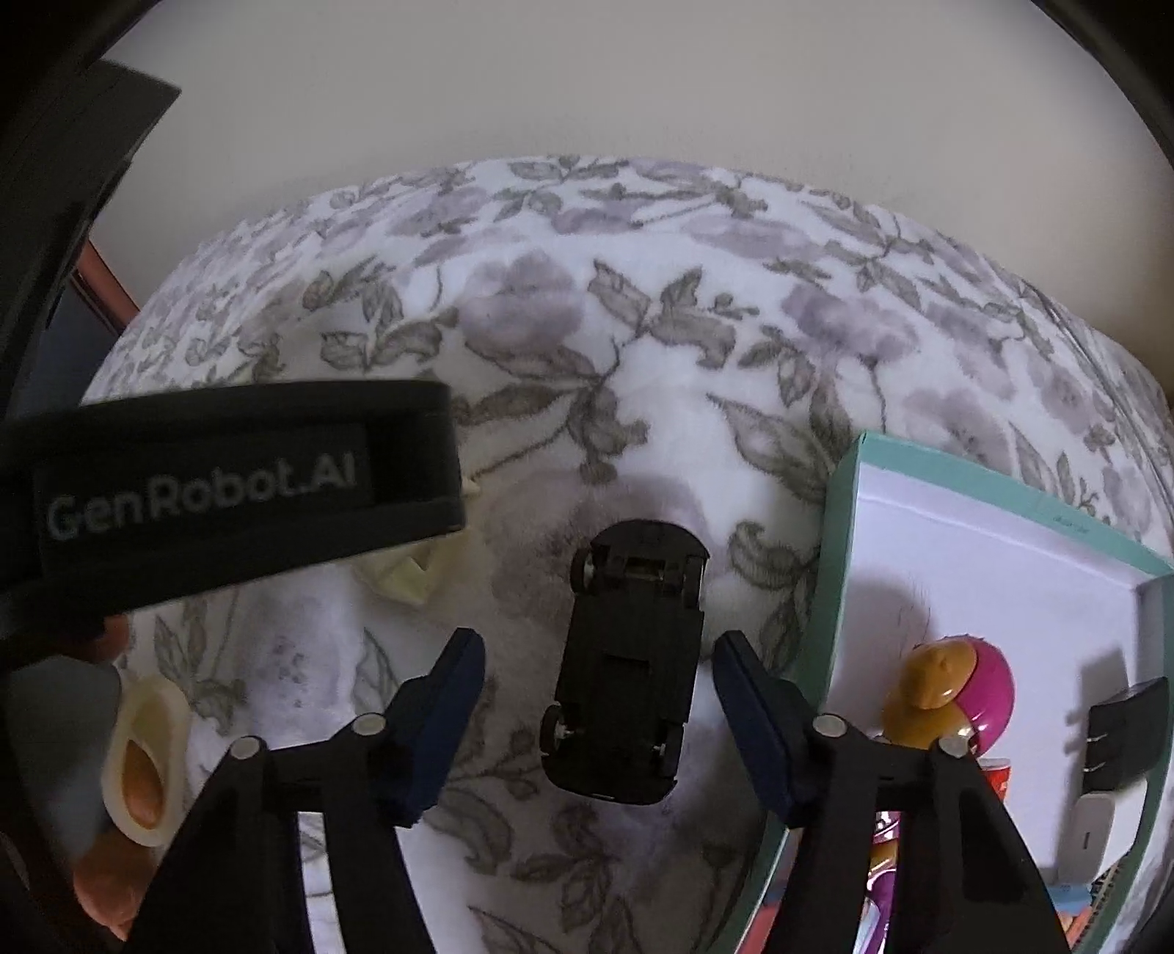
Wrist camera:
Question: I need the teal box at pixel (x=837, y=558) at the overturned black toy car. Do I move it left or right in the picture? Format: JSON
Answer: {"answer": "left"}

Question: Would the overturned black toy car be too wide for fingers opened to 1 centimetre? Format: JSON
Answer: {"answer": true}

